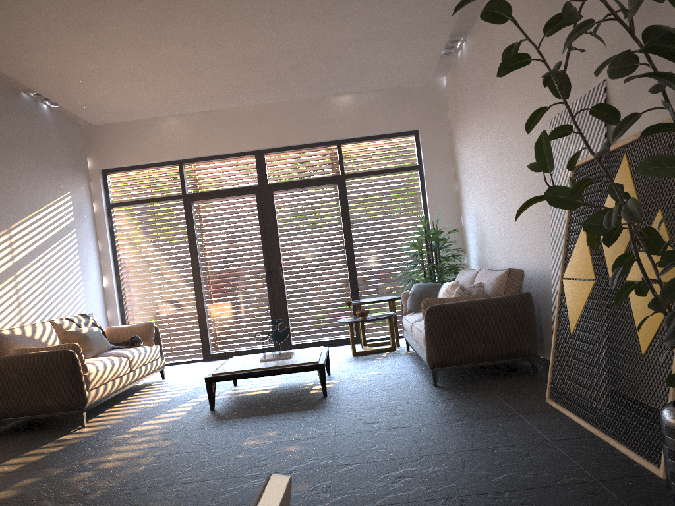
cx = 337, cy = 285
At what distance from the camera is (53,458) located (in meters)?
4.09

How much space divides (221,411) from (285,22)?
11.8ft

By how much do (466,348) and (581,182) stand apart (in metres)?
2.54

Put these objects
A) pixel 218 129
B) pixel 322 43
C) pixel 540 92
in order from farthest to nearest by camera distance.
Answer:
pixel 218 129, pixel 322 43, pixel 540 92

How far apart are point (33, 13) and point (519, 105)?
4118mm

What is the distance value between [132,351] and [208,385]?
1.75 meters

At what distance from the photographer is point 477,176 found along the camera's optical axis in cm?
697

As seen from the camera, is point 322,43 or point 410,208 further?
point 410,208

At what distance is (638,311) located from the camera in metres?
2.90

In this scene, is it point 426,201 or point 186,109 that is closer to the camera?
point 186,109

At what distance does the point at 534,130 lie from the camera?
4843 mm

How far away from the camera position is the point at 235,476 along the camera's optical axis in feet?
10.7

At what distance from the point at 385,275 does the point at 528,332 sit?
3682mm

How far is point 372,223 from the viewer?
27.5ft

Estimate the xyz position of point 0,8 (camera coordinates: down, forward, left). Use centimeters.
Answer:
(-216, 456, 263)

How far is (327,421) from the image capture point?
13.8 feet

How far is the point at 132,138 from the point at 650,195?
702 centimetres

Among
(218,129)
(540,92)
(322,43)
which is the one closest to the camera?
(540,92)

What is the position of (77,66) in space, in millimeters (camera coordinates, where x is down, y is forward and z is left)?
(-2196, 5853, 2607)

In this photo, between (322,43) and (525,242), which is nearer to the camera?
(525,242)

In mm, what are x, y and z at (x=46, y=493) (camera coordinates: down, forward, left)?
(1198, 3358, 1674)

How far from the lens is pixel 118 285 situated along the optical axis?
27.5 feet

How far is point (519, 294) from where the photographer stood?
16.1ft
